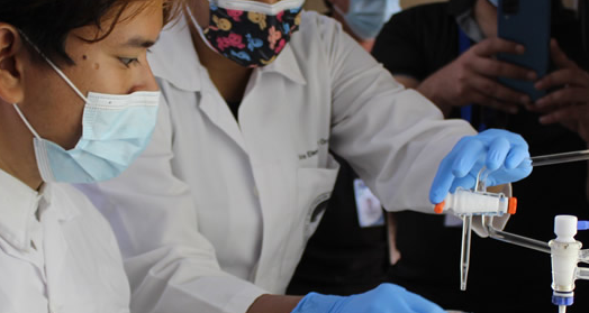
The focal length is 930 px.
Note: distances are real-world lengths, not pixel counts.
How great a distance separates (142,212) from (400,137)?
1.52 ft

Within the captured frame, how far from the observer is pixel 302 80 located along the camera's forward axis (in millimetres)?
1717

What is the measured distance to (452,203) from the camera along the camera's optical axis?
112 centimetres

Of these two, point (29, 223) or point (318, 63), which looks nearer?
point (29, 223)

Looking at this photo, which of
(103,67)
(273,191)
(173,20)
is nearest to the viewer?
(103,67)

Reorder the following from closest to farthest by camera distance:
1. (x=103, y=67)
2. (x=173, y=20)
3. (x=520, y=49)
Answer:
1. (x=103, y=67)
2. (x=173, y=20)
3. (x=520, y=49)

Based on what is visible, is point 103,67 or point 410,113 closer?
point 103,67

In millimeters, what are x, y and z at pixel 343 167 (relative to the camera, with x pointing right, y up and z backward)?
(126, -29, -2425)

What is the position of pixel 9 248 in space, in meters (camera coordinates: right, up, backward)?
(-0.34, -0.11, -1.11)

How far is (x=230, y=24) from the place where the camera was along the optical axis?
1566mm

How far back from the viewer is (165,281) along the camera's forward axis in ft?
4.73

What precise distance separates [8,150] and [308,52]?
29.6 inches

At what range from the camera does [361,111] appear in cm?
174

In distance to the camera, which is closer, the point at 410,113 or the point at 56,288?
the point at 56,288

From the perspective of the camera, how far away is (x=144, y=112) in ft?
3.88

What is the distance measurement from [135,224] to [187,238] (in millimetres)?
86

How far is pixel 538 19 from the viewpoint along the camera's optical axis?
1.92 m

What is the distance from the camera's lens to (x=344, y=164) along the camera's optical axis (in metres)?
2.39

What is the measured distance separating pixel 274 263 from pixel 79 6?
2.45ft

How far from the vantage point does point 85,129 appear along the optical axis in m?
1.13

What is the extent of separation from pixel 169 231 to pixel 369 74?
528 millimetres

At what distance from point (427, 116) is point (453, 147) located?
0.25 meters

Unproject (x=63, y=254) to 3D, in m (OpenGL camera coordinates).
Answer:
(-0.30, -0.13, -1.22)
